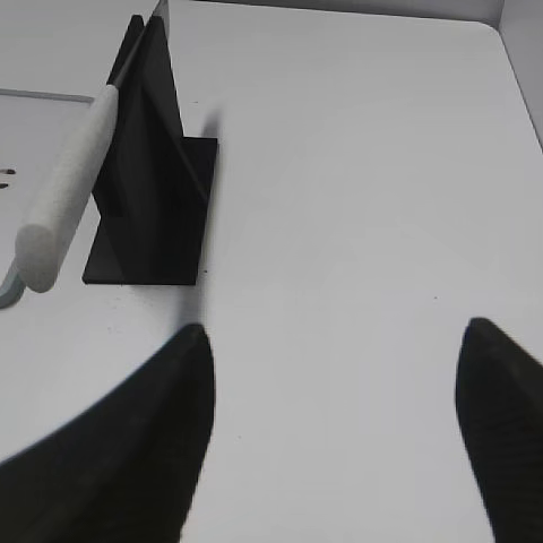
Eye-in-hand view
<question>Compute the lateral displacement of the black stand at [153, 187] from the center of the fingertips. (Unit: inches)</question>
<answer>4.9 left</answer>
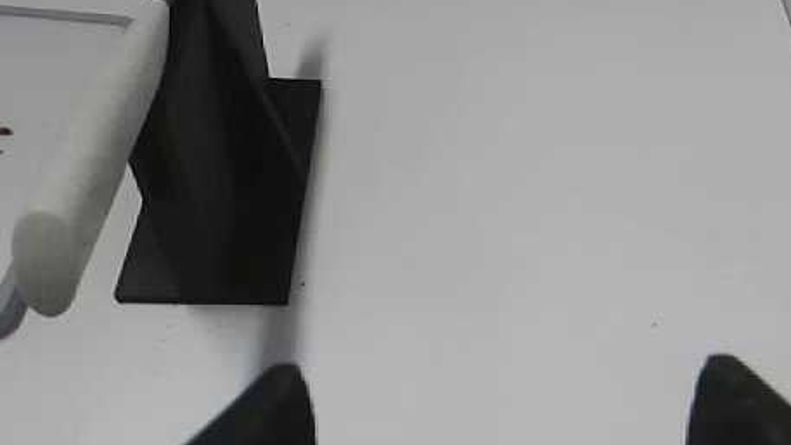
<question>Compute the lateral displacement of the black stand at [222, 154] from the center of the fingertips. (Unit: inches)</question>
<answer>4.9 left</answer>
